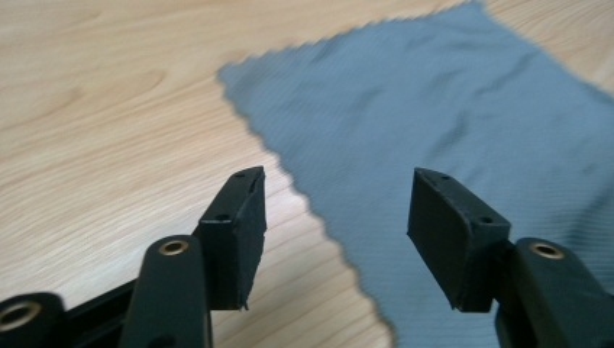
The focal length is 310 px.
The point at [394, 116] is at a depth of 19 cm.
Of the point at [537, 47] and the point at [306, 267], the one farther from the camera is the point at [537, 47].
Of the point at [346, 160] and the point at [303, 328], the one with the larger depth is the point at [346, 160].
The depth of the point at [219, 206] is 7 cm.
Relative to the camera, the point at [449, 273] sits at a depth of 7 cm.
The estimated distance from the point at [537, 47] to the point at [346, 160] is 22 cm.
